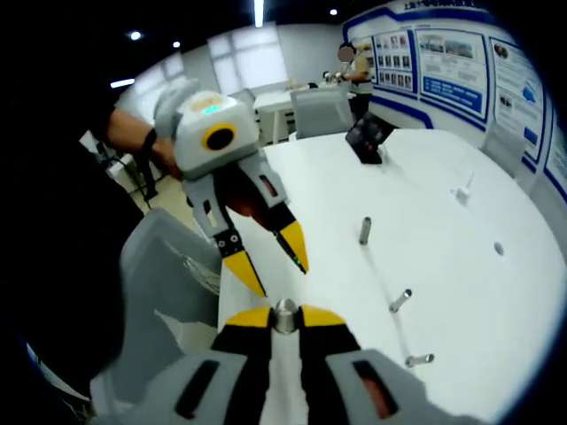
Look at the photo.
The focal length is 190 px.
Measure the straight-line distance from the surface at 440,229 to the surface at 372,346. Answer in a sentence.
From the surface at 440,229 to the surface at 372,346 it is 10.7 inches.
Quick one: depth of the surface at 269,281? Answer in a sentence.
Seen from the camera, the surface at 269,281 lies at a depth of 11.5 inches.
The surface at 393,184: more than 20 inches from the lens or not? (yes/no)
no
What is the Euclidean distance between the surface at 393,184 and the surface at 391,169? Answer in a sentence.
The real-world distance between the surface at 393,184 and the surface at 391,169 is approximately 3.2 inches.
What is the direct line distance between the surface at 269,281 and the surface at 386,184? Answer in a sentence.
The distance of the surface at 269,281 from the surface at 386,184 is about 14.1 inches.
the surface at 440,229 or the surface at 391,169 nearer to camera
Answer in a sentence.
Of the surface at 440,229 and the surface at 391,169, nearest the camera position is the surface at 440,229.
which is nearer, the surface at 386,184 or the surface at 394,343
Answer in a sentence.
For the surface at 386,184 versus the surface at 394,343, closer to the camera is the surface at 394,343.
